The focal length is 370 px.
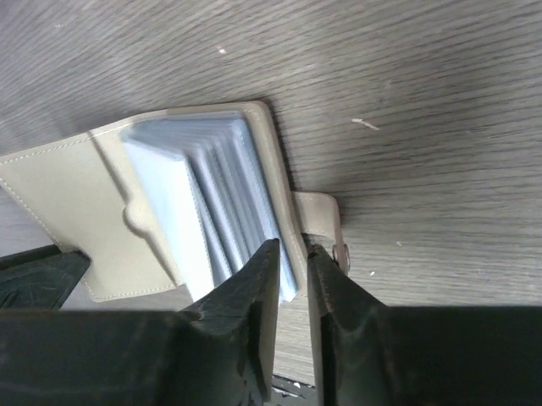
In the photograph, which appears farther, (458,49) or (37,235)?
(37,235)

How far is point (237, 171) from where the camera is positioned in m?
0.15

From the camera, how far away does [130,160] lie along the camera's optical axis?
0.17 metres

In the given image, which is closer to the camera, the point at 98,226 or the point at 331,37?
the point at 331,37

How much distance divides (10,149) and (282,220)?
24.9 centimetres

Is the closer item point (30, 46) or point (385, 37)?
point (385, 37)

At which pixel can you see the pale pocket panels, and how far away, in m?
(216, 194), 0.144 m

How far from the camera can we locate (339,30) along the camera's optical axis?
112 mm

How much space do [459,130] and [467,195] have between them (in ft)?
0.08

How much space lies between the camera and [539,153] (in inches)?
3.89

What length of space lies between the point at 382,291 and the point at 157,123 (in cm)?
12.8

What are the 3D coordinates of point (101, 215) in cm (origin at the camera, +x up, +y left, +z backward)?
(-0.7, 9.3, -20.9)

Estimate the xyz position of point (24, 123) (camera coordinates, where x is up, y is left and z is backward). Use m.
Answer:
(0.053, 0.166, -0.259)

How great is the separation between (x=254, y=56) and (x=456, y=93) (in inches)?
2.78

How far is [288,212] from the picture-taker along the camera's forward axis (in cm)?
15.7

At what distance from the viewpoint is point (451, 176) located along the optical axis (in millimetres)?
117

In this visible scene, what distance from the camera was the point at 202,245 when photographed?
0.503ft

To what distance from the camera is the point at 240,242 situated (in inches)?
6.13
